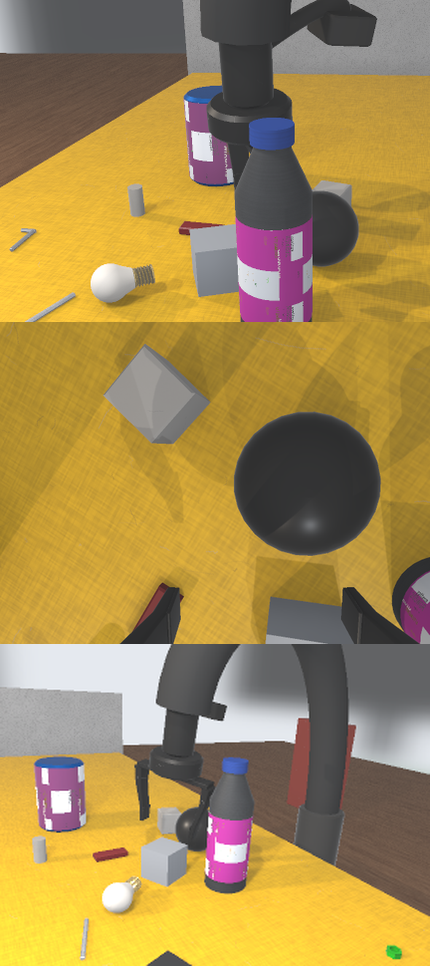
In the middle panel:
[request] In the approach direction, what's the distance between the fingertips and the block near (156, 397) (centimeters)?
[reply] 2.6 centimeters
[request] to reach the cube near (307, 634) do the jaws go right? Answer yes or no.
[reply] yes
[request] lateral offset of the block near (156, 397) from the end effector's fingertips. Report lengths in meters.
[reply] 0.050 meters left
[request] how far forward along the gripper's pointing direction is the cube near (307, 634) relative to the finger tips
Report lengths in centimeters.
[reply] 0.7 centimeters
